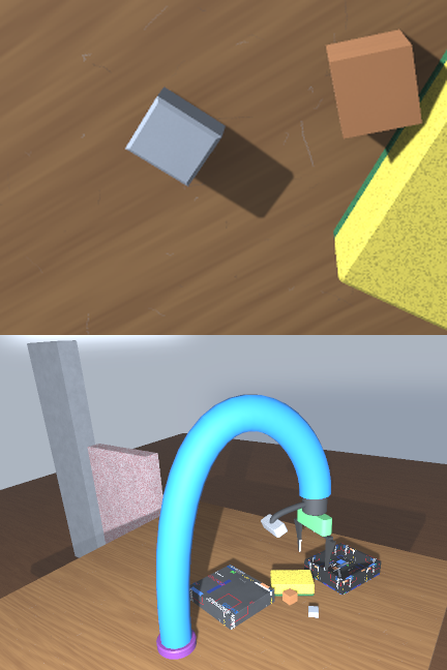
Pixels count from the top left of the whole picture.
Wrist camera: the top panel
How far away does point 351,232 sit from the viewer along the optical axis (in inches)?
9.30

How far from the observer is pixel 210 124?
0.239m

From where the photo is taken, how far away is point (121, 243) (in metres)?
0.273

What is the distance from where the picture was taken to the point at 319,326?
27.9 cm

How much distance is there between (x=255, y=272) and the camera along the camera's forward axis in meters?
0.272

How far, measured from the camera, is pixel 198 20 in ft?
0.768

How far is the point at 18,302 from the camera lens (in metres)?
0.290

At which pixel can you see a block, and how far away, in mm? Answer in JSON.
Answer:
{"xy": [176, 137], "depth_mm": 236}

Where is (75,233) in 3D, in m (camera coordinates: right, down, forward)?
(-0.062, 0.028, 0.273)

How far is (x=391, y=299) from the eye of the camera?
9.00 inches

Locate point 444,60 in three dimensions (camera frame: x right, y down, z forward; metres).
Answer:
(0.079, -0.038, 0.224)
